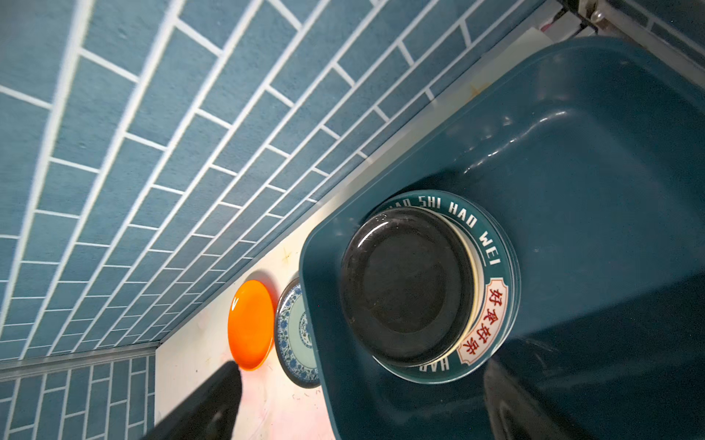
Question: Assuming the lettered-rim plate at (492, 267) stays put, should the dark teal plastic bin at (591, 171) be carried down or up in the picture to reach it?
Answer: down

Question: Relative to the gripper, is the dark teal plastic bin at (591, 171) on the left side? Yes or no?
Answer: no

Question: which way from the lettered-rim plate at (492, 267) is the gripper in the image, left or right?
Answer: left

